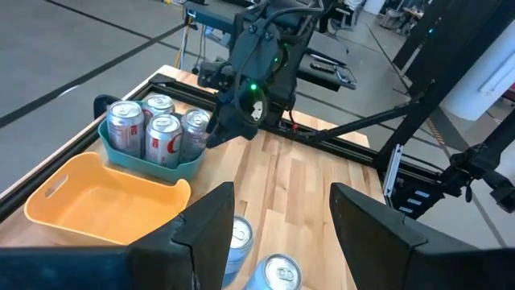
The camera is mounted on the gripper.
If the silver-grey can at pixel (278,275) shifted slightly left in the frame, would the horizontal distance between the silver-grey can at pixel (278,275) and the silver can at pixel (125,119) shrink?
Answer: yes
Would pushing the silver-grey can at pixel (278,275) to the right, as seen from the camera, move it toward the silver can at pixel (125,119)?
Answer: no
